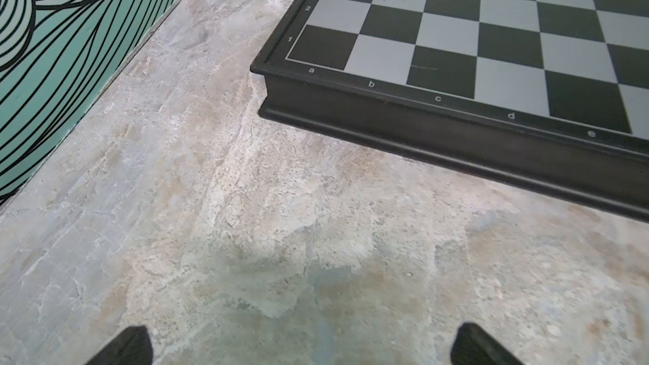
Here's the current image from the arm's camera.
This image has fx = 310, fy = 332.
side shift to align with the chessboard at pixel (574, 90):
right: 16.4 centimetres
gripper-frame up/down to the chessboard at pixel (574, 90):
up: 4.0 centimetres
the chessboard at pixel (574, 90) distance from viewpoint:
18.5 centimetres
